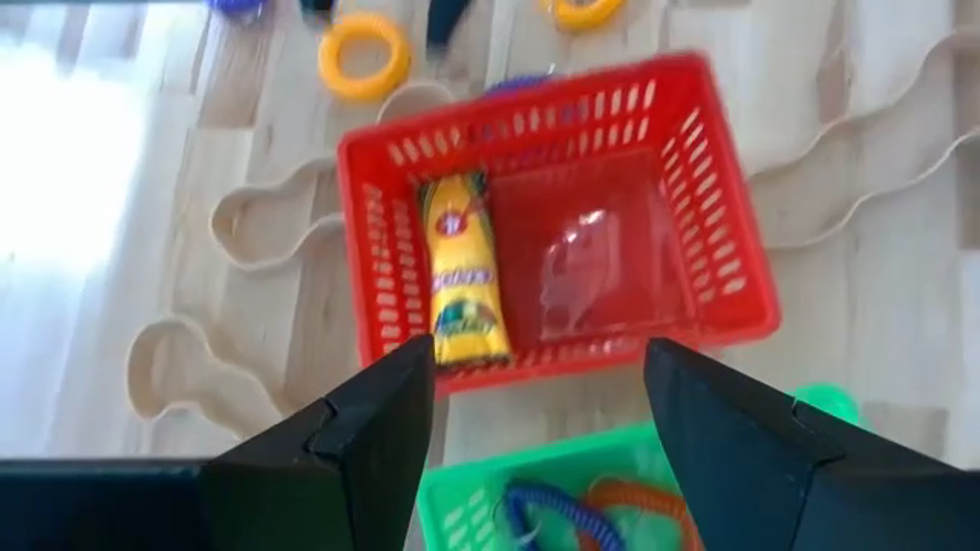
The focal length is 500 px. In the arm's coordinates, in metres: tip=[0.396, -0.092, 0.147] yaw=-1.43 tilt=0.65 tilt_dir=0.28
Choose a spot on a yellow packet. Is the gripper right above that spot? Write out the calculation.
Yellow packet: at (461, 276)
Going straight down, the gripper lands at: (545, 399)
Offset right in the picture ≈ -0.033 m
Offset up in the picture ≈ 0.048 m
Picture right, in the arm's axes = (cos(yaw), sin(yaw)) = (cos(-1.43), sin(-1.43)) = (0.140, -0.990)
Picture up, in the arm's axes = (-sin(yaw), cos(yaw)) = (0.990, 0.140)
Move = offset right · picture right + offset up · picture up = -0.033 · (0.140, -0.990) + 0.048 · (0.990, 0.140) = (0.043, 0.039) m
Target = tip + move = (0.396, -0.092) + (0.043, 0.039) = (0.439, -0.053) m
Length of the move = √(0.043² + 0.039²) = 0.058 m
Lined up (within 0.02 m)? 0.058 ≥ 0.02, so no
